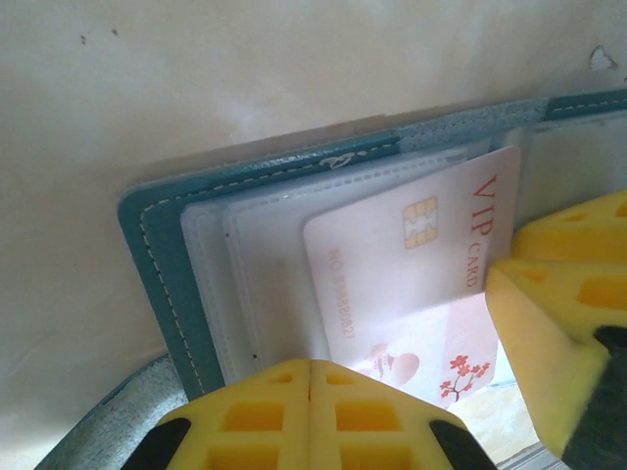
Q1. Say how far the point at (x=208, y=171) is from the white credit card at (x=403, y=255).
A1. 4.7 centimetres

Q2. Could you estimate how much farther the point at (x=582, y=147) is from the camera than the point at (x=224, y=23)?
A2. 3.6 centimetres

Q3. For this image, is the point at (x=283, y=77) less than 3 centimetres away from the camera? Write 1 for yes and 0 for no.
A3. 0

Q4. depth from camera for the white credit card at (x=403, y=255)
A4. 8.9 centimetres

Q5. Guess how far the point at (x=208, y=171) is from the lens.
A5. 7.3 centimetres

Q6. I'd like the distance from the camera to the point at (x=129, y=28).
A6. 6.0 centimetres

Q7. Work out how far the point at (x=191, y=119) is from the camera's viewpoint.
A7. 6.9 centimetres

